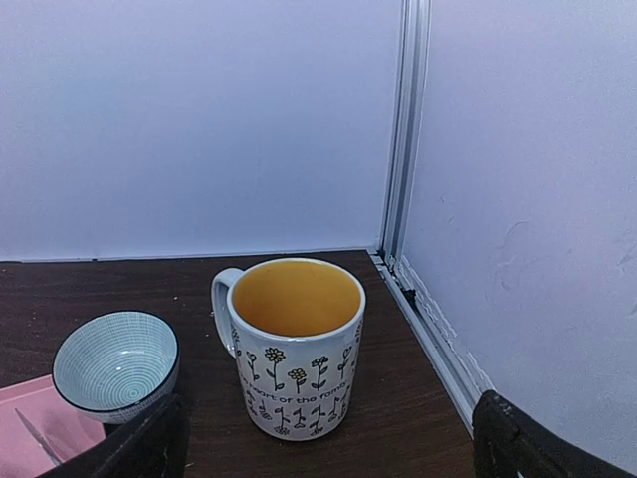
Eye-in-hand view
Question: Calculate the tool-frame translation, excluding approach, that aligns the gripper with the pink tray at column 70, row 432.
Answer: 21.3 cm to the left; 14.0 cm down

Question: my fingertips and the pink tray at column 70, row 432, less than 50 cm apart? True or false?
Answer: true

